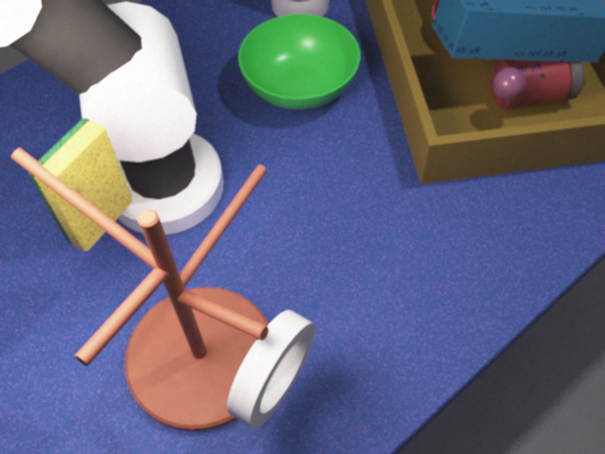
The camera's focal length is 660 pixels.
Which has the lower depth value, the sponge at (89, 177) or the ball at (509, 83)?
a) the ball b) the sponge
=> b
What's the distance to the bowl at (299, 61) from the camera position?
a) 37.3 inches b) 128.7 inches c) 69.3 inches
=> a
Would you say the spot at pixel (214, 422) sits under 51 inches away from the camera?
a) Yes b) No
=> a
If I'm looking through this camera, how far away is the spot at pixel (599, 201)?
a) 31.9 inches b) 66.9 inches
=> a
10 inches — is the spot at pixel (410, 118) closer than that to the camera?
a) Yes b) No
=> b
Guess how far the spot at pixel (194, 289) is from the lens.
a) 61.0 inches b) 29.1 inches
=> b
